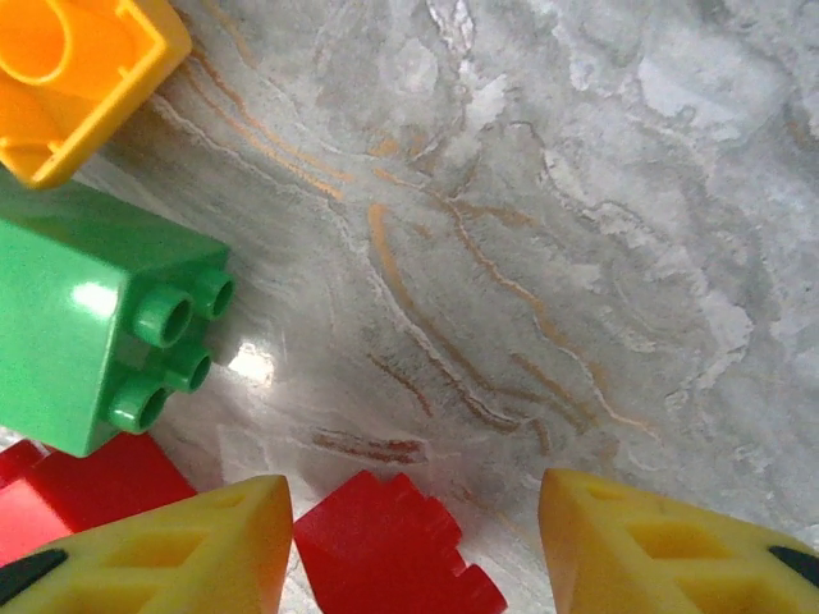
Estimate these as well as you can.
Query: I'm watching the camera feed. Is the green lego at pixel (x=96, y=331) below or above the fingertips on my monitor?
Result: Above
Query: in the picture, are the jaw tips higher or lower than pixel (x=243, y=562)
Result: Higher
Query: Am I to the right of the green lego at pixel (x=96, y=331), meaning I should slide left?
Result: Yes
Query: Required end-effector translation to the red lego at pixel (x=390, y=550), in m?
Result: left: 0.005, then down: 0.008, then back: 0.006
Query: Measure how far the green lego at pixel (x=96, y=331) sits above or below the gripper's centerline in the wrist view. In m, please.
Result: up: 0.039
